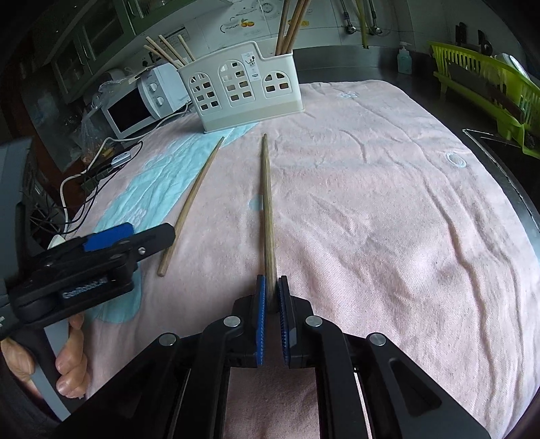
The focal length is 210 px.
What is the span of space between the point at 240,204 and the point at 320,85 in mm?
442

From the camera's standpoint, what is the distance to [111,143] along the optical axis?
924 mm

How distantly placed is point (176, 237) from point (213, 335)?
5.41 inches

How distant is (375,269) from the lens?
0.116 metres

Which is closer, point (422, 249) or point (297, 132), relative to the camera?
point (422, 249)

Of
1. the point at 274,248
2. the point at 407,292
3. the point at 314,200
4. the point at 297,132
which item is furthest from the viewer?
the point at 297,132

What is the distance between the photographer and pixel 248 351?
6.6 cm

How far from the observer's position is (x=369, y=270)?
118mm

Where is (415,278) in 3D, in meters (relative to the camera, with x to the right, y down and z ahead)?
(0.091, 0.030, 0.103)

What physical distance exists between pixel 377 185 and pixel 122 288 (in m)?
0.214

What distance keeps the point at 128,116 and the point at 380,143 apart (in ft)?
3.565

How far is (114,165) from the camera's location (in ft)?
1.348

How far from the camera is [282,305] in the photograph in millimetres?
92

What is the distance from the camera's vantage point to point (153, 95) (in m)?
0.651

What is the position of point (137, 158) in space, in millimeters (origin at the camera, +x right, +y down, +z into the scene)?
(-325, -176, 415)

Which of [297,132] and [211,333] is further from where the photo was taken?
[297,132]

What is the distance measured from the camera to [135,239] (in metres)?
0.119

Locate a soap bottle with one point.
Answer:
[404, 58]
